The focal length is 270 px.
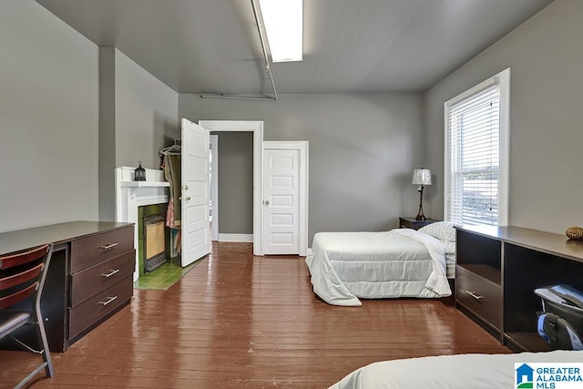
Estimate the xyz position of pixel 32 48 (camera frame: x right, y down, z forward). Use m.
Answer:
(-2.21, -1.24, 2.31)

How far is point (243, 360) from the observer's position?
74.2 inches

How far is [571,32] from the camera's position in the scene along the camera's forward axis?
7.04ft

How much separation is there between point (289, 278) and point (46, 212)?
8.62 feet

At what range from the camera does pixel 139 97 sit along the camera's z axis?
3598 millimetres

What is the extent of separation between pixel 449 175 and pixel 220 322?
3.46 meters

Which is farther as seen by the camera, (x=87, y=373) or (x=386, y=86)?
(x=386, y=86)

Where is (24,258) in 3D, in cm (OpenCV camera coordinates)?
(-147, 35, 149)

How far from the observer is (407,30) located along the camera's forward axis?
8.93ft

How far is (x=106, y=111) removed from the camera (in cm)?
307

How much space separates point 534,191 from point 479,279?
988mm

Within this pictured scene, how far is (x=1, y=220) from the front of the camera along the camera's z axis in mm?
2104

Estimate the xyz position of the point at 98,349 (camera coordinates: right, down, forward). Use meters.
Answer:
(-1.42, 1.14, 2.00)

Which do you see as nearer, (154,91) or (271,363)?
(271,363)

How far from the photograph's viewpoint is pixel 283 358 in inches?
75.2

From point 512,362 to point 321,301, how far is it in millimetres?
2141

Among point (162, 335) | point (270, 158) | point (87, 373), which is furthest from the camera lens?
point (270, 158)

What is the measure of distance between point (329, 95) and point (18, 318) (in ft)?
14.7

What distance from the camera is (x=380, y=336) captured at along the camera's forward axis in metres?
2.20

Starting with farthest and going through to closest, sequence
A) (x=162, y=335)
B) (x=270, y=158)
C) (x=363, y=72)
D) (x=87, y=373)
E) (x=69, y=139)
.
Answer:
1. (x=270, y=158)
2. (x=363, y=72)
3. (x=69, y=139)
4. (x=162, y=335)
5. (x=87, y=373)

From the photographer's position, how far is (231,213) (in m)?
5.76

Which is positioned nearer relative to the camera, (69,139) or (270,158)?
(69,139)

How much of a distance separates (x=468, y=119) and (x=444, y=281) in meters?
2.04
